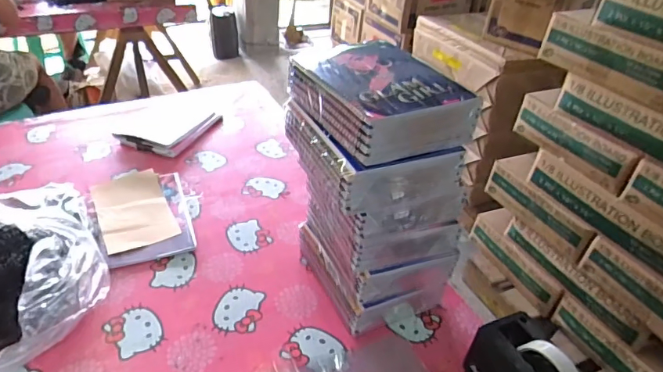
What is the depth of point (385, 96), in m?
0.547
